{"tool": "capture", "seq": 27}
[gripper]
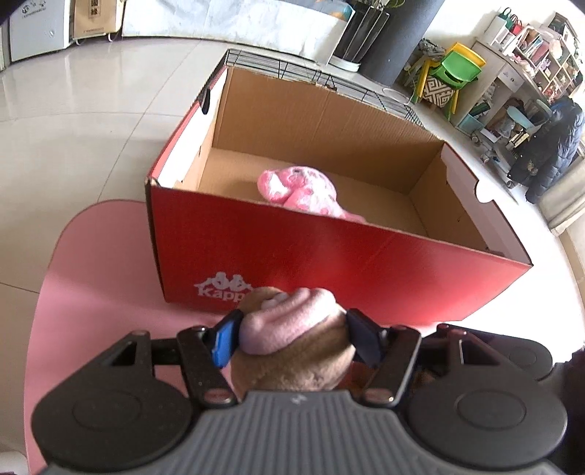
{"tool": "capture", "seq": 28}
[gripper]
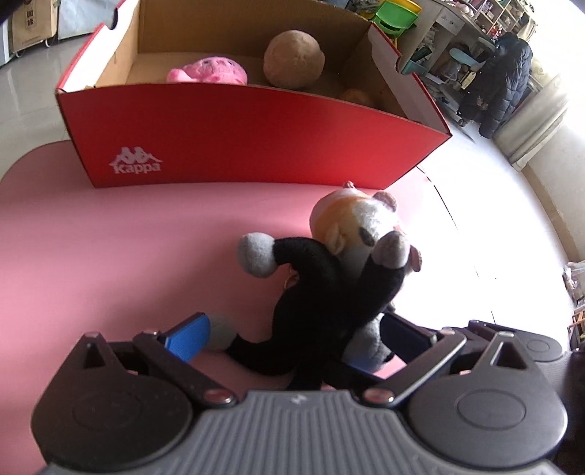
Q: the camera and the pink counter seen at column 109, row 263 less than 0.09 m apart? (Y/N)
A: N.
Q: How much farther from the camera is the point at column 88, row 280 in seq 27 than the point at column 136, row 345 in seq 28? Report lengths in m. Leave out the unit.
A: 0.108
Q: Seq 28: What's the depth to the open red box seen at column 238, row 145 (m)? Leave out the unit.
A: 0.195
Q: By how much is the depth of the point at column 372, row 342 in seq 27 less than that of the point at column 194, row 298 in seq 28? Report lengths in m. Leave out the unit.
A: 0.079
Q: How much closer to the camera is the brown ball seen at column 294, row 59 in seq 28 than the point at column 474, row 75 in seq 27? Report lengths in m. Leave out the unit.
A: 0.942
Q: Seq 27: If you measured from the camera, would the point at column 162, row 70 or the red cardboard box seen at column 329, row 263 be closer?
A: red cardboard box seen at column 329, row 263
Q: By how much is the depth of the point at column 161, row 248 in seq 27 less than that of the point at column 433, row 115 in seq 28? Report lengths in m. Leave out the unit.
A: 0.085
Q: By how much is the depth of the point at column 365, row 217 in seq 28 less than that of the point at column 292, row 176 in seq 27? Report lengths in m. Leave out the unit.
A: 0.106
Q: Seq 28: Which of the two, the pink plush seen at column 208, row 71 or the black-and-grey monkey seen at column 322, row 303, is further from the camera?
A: pink plush
